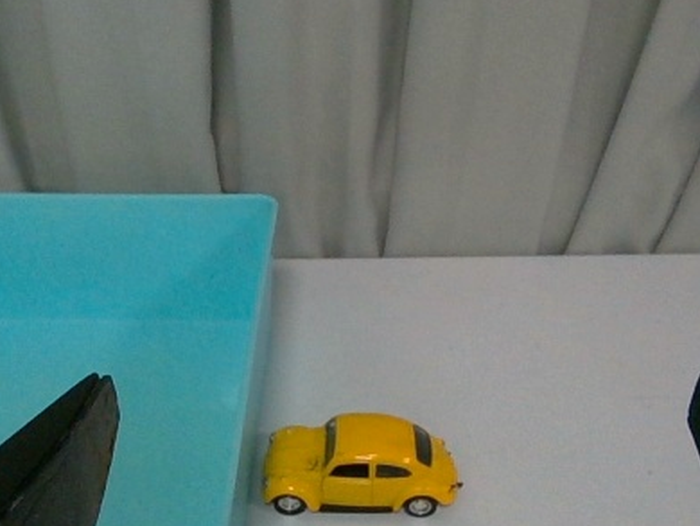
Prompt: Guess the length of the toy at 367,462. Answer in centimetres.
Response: about 10.2 centimetres

